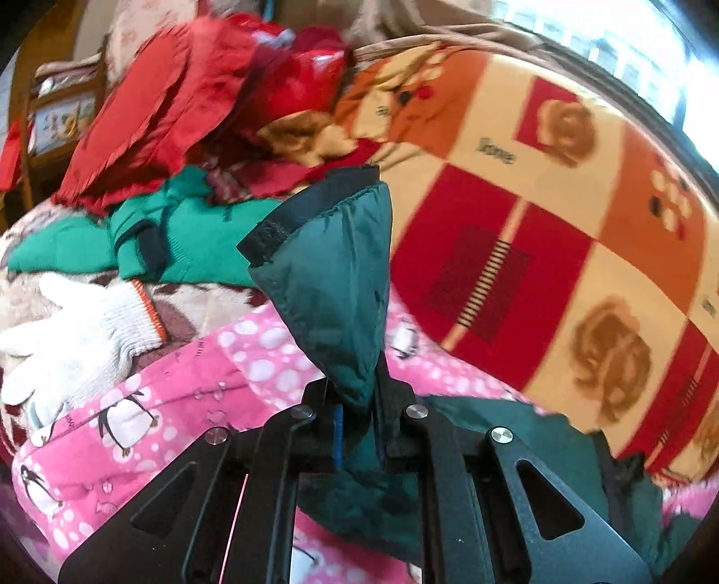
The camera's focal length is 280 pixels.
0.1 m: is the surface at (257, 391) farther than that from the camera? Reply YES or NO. YES.
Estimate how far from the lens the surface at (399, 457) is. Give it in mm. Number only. 64
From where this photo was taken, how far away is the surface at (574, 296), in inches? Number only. 12.0
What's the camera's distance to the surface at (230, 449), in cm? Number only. 6.2
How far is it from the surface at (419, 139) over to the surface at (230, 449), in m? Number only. 0.452
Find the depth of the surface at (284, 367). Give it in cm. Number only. 23.4
